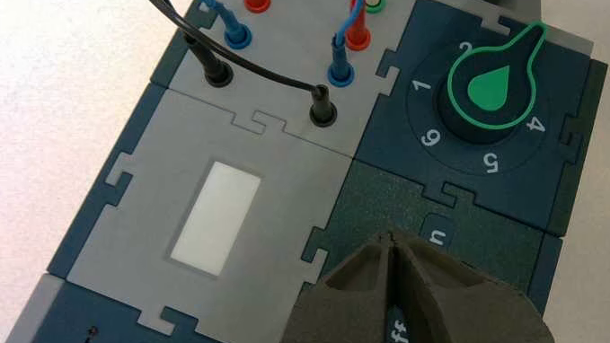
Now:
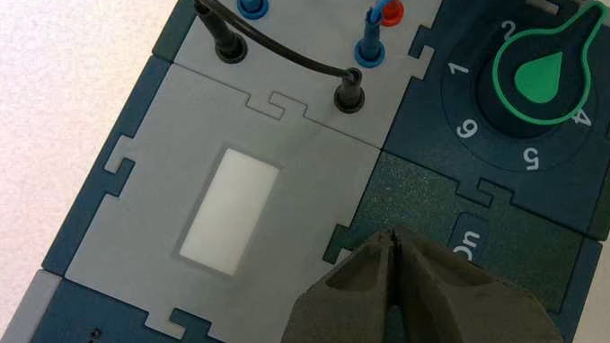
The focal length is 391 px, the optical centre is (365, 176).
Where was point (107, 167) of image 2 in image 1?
[108, 180]
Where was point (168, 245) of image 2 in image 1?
[160, 249]
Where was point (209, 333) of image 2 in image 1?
[196, 329]
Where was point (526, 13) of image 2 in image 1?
[481, 35]
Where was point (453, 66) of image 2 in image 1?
[416, 83]
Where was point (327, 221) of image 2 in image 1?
[304, 224]
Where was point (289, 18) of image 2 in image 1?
[270, 47]
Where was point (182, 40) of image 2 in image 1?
[176, 69]
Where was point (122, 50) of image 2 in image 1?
[127, 84]
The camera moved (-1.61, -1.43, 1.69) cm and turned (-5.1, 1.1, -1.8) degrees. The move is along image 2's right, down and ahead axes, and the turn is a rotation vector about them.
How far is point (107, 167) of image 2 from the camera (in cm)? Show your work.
In image 1: (108, 180)
Lens distortion: small
Without the rotation = (108, 180) rotated by (5.1, -1.1, 1.8) degrees = (97, 137)
Shift in y = 137 - 167 = -30 px
Pixels from centre = 137 - 176 = -39 px
Depth = (focal length * move down - pixels from centre * move ahead) / shift = (391 * (-1.43) - (-39) * 1.69) / (-30) = (-559.13 - (-65.91)) / (-30) = -493.22 / (-30) = 16.4 cm
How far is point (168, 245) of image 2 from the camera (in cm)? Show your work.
In image 1: (160, 249)
Lens distortion: small
Without the rotation = (160, 249) rotated by (5.1, -1.1, 1.8) degrees = (151, 208)
Shift in y = 208 - 245 = -37 px
Pixels from centre = 208 - 176 = 32 px
Depth = (focal length * move down - pixels from centre * move ahead) / shift = (391 * (-1.43) - 32 * 1.69) / (-37) = (-559.13 - 54.08) / (-37) = -613.21 / (-37) = 16.6 cm
